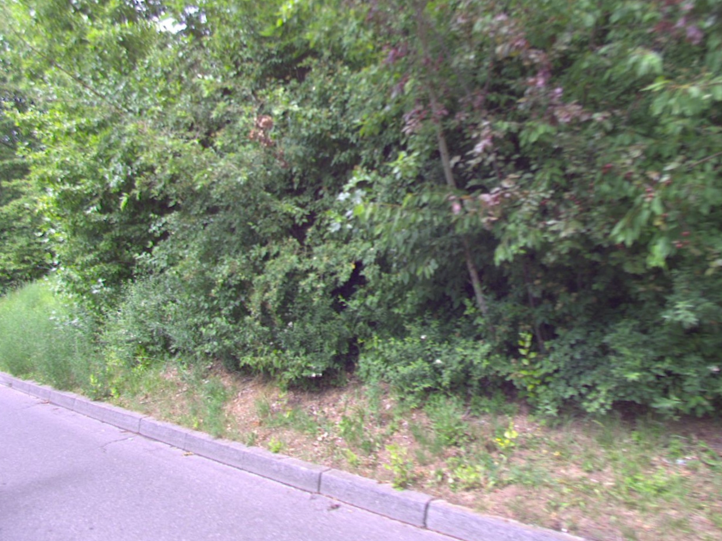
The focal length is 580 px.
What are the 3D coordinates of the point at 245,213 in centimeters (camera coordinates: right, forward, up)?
(-119, 611, 57)

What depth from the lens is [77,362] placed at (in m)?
8.71

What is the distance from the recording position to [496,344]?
15.0 ft

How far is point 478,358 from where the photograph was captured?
461 cm

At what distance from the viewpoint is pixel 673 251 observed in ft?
12.0

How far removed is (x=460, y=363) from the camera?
454 centimetres

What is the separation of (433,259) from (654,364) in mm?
1765

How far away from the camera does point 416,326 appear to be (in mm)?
5486

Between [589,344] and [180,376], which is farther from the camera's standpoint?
[180,376]

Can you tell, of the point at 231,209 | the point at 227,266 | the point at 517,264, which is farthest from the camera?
the point at 231,209

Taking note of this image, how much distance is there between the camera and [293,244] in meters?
5.36

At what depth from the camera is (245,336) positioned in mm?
6361

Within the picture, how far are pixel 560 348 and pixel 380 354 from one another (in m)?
1.87

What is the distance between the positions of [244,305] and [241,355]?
63 centimetres

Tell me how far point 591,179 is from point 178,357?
631 centimetres

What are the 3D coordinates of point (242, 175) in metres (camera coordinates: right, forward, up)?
(-1.22, 6.15, 0.95)

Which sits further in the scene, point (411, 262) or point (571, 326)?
point (411, 262)

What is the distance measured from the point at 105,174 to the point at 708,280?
282 inches

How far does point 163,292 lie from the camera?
8.27 metres

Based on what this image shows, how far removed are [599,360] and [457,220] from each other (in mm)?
1393

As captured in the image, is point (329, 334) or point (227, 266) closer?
point (329, 334)

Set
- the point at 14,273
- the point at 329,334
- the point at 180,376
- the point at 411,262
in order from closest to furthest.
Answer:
the point at 411,262 < the point at 329,334 < the point at 180,376 < the point at 14,273

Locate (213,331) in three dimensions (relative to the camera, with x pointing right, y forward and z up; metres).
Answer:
(-1.71, 6.83, -0.69)
